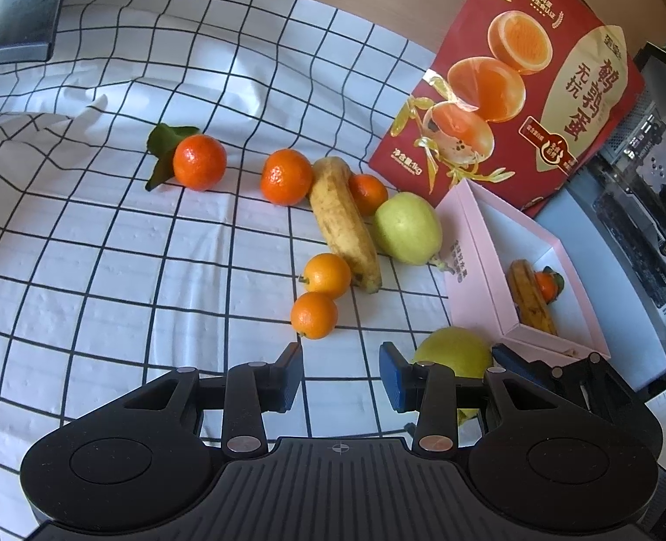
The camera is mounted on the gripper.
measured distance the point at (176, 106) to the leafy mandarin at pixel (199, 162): 92 mm
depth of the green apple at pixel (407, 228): 263 mm
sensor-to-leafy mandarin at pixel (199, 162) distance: 225 mm
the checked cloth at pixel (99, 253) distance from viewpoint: 179 mm
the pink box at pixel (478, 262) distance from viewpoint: 269 mm
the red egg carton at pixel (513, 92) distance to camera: 271 mm
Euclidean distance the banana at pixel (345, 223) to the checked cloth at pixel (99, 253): 182 mm
